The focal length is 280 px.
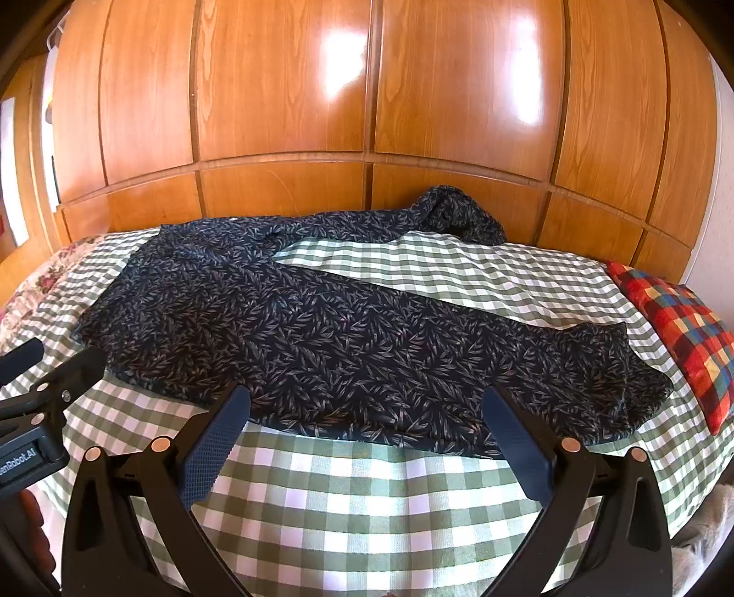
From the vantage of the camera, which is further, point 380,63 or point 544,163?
point 544,163

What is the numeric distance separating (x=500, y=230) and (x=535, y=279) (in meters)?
0.152

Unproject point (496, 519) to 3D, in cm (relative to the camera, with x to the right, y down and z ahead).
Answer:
(9.2, 15.2, 14.4)

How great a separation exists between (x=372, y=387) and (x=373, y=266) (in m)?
0.219

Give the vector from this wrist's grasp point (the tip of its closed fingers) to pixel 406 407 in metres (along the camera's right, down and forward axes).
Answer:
(0.030, 0.044, 0.086)

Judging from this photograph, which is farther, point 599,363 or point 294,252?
point 294,252

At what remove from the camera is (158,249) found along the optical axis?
400 mm

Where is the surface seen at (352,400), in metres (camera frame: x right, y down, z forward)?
(-0.012, 0.077, 0.225)

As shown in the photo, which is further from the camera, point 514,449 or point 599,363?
point 599,363

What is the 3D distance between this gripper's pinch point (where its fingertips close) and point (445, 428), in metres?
0.110

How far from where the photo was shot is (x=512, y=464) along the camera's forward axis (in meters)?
0.076

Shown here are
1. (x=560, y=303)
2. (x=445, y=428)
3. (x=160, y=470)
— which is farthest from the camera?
(x=560, y=303)

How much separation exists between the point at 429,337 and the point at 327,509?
19.8cm

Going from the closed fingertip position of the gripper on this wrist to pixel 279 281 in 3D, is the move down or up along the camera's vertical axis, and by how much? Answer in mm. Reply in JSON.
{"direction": "up", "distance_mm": 68}

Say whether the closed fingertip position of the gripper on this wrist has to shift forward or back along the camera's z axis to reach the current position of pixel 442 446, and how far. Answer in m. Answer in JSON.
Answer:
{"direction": "forward", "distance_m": 0.058}

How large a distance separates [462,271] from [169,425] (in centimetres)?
42.3

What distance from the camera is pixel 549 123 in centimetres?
40.1

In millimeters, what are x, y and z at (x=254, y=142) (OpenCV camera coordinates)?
(-235, -341, 482)

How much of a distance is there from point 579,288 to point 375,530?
0.504 meters

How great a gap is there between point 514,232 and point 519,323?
35.0 cm

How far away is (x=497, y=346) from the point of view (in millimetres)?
279

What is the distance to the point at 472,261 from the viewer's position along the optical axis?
0.441 m

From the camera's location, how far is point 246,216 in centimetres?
52.7

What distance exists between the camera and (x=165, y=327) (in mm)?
277

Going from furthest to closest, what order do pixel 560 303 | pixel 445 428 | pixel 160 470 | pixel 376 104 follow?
pixel 376 104 → pixel 560 303 → pixel 445 428 → pixel 160 470

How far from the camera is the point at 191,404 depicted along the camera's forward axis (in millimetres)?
211

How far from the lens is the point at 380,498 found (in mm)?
164
